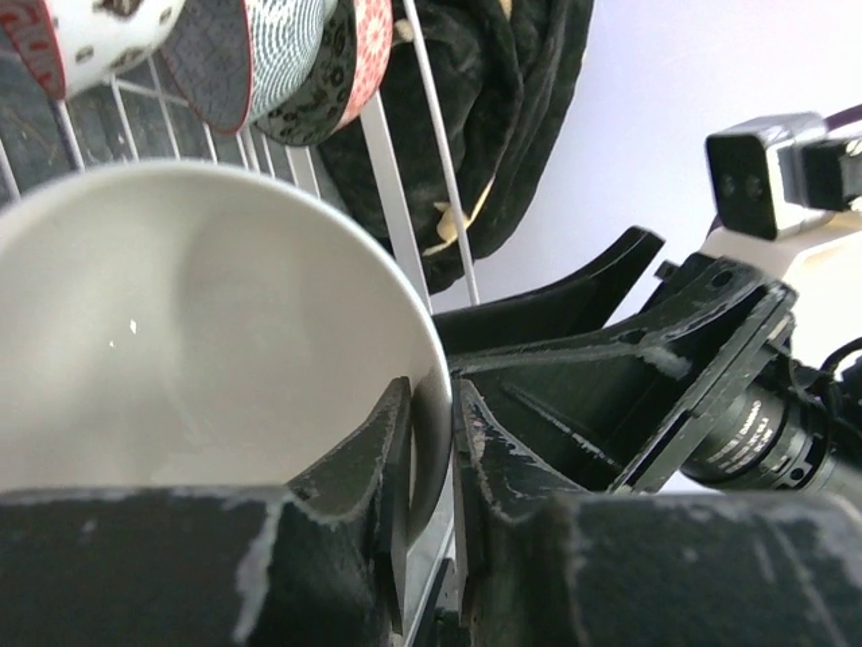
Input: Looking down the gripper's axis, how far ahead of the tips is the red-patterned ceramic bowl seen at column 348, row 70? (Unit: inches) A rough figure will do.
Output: The red-patterned ceramic bowl seen at column 348, row 70: 6 in.
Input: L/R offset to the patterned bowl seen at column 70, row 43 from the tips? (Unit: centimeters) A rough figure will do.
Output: Should be 8 cm to the left.
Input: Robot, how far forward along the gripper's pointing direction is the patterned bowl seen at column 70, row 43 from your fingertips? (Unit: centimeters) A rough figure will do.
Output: About 4 cm.
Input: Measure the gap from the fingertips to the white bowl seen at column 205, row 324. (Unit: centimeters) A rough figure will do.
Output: That's about 7 cm.
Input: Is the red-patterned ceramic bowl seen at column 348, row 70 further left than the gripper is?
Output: yes
